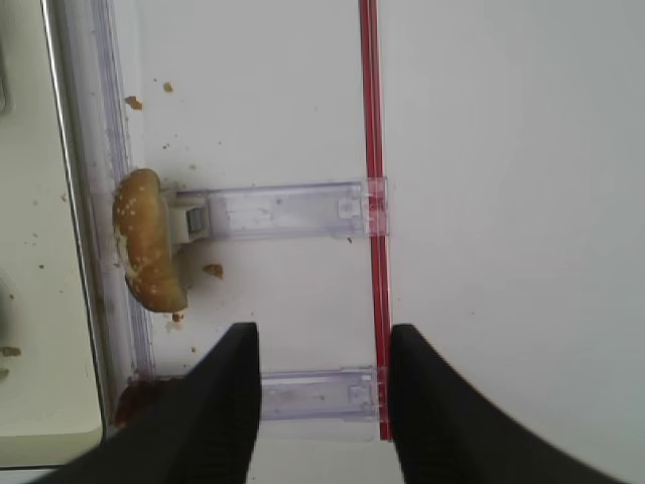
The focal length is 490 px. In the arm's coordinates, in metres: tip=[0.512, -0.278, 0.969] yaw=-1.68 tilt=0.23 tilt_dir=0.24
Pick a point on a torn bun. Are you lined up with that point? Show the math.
Torn bun: at (146, 241)
Where the gripper would land: (347, 228)
Offset right in the picture ≈ -0.098 m
Offset up in the picture ≈ 0.004 m
Picture right, in the arm's axes = (cos(yaw), sin(yaw)) = (cos(-1.68), sin(-1.68)) = (-0.109, -0.994)
Picture up, in the arm's axes = (-sin(yaw), cos(yaw)) = (0.994, -0.109)
Move = offset right × picture right + offset up × picture up = -0.098 × (-0.109, -0.994) + 0.004 × (0.994, -0.109) = (0.015, 0.097) m
Target = tip + move = (0.512, -0.278) + (0.015, 0.097) = (0.527, -0.181) m
Distance to move = √(0.015² + 0.097²) = 0.098 m
Lined up (within 0.02 m)? 0.098 ≥ 0.02, so no
